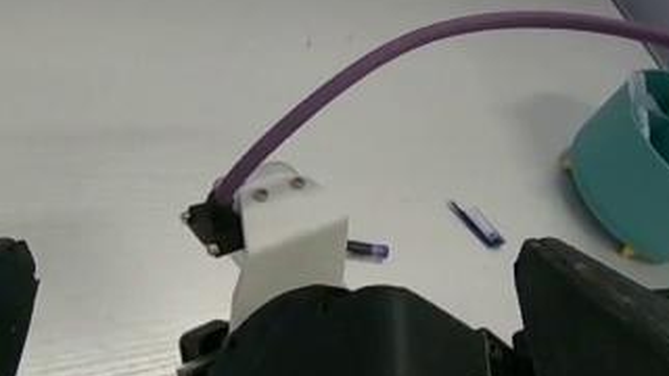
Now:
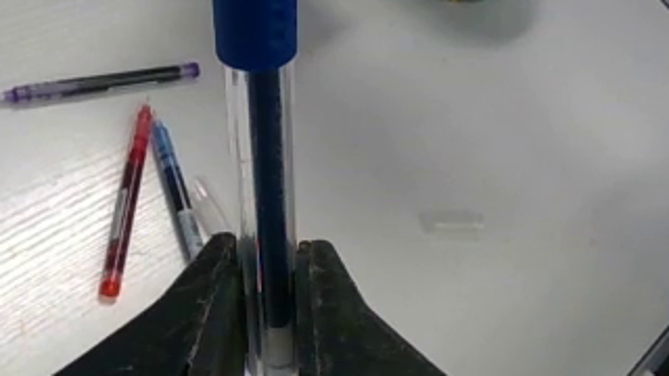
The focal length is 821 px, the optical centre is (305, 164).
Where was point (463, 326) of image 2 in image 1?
out of view
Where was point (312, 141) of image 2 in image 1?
hidden
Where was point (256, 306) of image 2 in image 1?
moved
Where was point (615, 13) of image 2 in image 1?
out of view
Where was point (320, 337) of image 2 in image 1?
on the gripper
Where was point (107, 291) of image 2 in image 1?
out of view
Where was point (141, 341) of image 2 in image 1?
on the gripper
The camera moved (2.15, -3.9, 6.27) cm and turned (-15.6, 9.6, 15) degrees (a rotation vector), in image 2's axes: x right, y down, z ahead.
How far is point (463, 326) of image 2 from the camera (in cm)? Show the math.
Same point in image 1: out of view, so can't triangulate
Depth by eye ~ 48.2 cm
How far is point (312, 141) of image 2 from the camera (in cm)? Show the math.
Same point in image 1: hidden, so can't triangulate
Depth by eye ~ 50.5 cm
